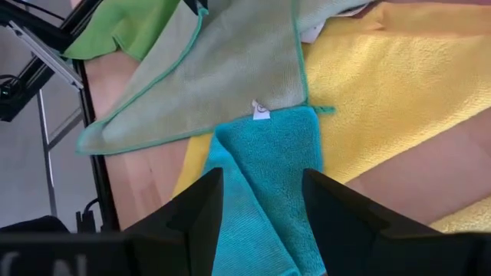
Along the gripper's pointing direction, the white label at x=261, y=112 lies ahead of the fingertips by 17.4 centimeters.
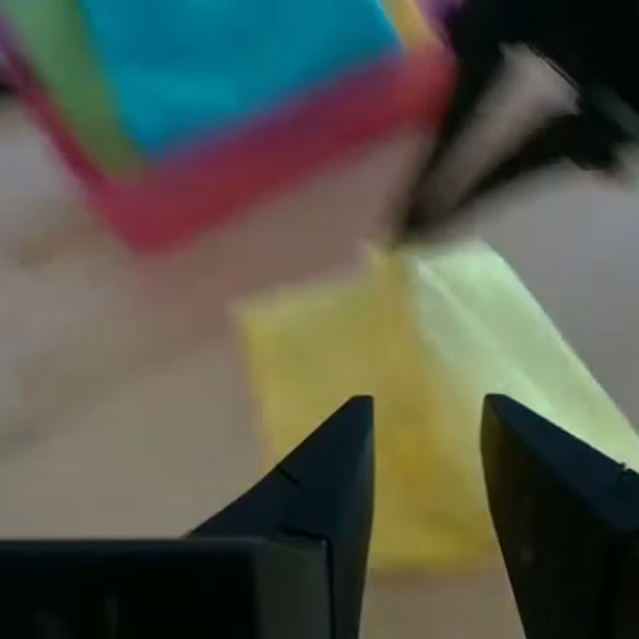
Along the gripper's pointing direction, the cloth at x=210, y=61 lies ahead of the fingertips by 22.5 centimeters.
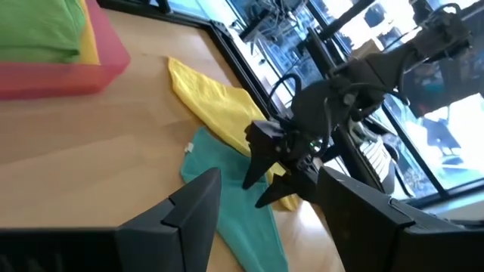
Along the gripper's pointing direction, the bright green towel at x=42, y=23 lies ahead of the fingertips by 17.9 centimeters.
